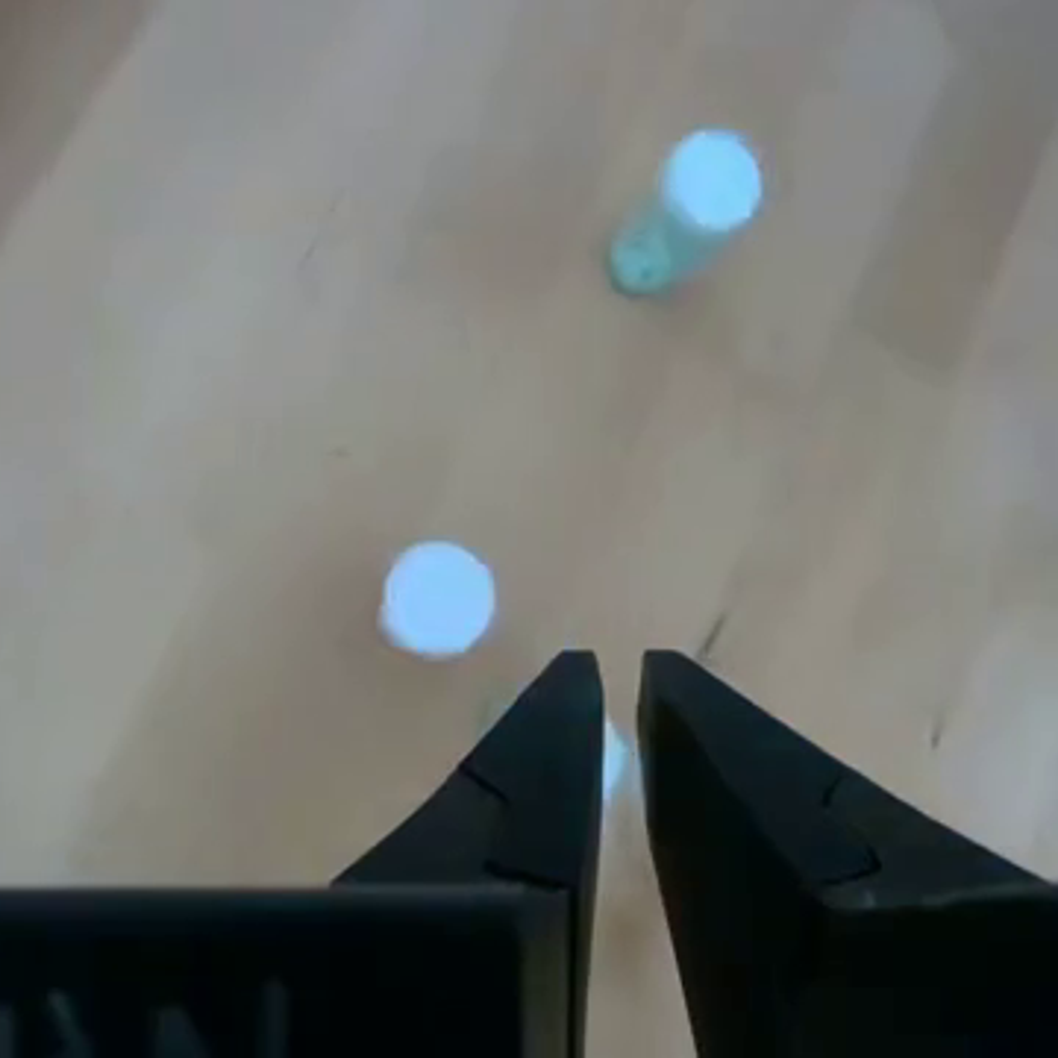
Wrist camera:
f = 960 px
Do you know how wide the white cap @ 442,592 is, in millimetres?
about 26mm

